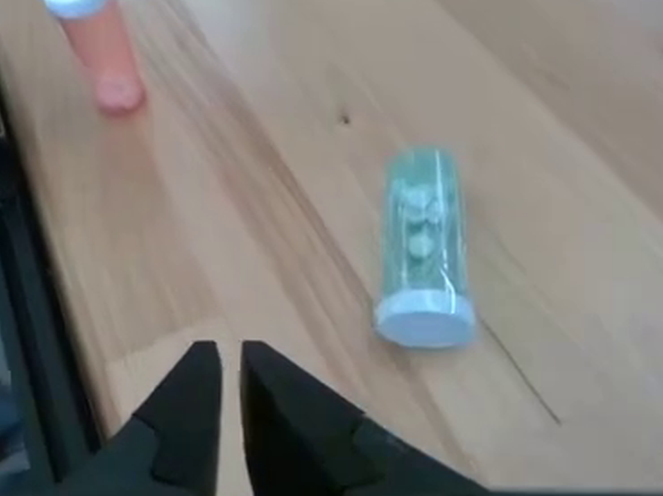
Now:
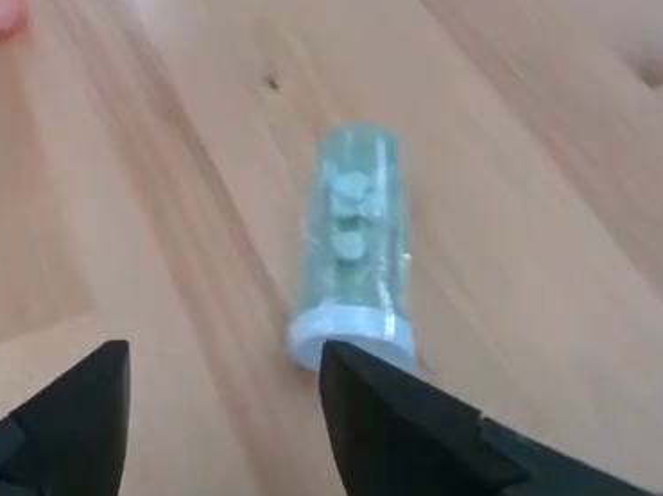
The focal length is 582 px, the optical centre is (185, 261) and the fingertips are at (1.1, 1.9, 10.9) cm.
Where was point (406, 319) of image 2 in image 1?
[466, 296]
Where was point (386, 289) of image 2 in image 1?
[447, 275]
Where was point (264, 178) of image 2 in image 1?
[345, 197]
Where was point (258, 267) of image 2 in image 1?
[347, 268]
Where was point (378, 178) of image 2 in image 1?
[438, 189]
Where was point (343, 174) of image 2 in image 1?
[409, 188]
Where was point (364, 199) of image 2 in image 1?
[428, 207]
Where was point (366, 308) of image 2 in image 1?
[432, 291]
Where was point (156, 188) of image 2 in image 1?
[259, 214]
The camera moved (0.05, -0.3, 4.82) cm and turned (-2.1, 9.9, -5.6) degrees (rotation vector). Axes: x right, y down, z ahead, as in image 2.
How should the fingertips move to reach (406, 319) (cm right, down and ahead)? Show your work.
Same point in image 1: (466, 296)
Lens distortion: small
Without the rotation = (466, 296) rotated by (2.1, -9.9, 5.6) degrees = (347, 294)
Shift in x = 347 - 406 = -59 px
Pixels from centre = 347 - 185 = 162 px
Depth = (focal length * move right - pixels from centre * move ahead) / shift = (582 * 0.05 - 162 * 4.82) / (-59) = (29.1 - 780.84) / (-59) = -751.74 / (-59) = 12.7 cm
Right of the camera = (x - centre x) * depth / focal length = (406 - 185) * 12.7 / 582 = 4.8 cm
Down from the camera = (y - centre y) * depth / focal length = (319 - 261) * 12.7 / 582 = 1.3 cm
From the fingertips = (right, down, depth) - fingertips = (4.8, 1.3, 12.7) - (1.1, 1.9, 10.9) = (3.7, -0.6, 1.8) cm
Between the fingers? no
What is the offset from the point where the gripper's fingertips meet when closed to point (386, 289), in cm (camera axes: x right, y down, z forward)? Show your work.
Same point in image 1: (447, 275)
Lens distortion: small
Without the rotation = (447, 275) rotated by (2.1, -9.9, 5.6) degrees = (332, 273)
Shift in x = 332 - 386 = -54 px
Pixels from centre = 332 - 185 = 147 px
Depth = (focal length * move right - pixels from centre * move ahead) / shift = (582 * 0.05 - 147 * 4.82) / (-54) = (29.1 - 708.54) / (-54) = -679.44 / (-54) = 12.6 cm
Right of the camera = (x - centre x) * depth / focal length = (386 - 185) * 12.6 / 582 = 4.4 cm
Down from the camera = (y - centre y) * depth / focal length = (289 - 261) * 12.6 / 582 = 0.6 cm
From the fingertips = (right, down, depth) - fingertips = (4.4, 0.6, 12.6) - (1.1, 1.9, 10.9) = (3.3, -1.3, 1.7) cm
Between the fingers? no
